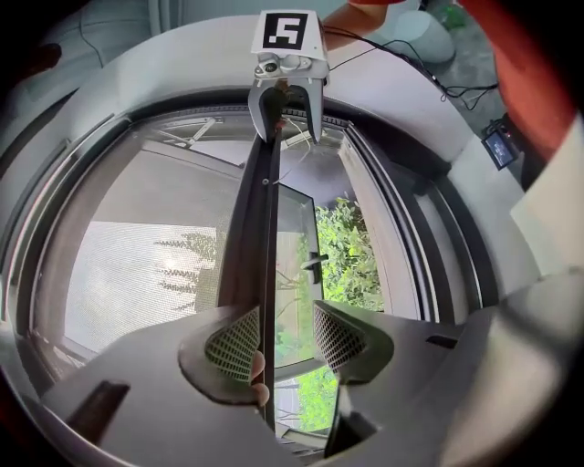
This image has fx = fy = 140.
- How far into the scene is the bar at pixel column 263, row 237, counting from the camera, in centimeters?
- 11.5 centimeters
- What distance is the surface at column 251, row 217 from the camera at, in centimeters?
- 11.9 centimeters
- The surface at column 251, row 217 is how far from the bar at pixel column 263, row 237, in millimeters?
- 22 millimeters
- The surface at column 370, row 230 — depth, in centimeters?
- 30.4 centimeters
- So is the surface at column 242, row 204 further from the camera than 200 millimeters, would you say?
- no
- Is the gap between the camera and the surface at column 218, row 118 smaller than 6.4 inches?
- no
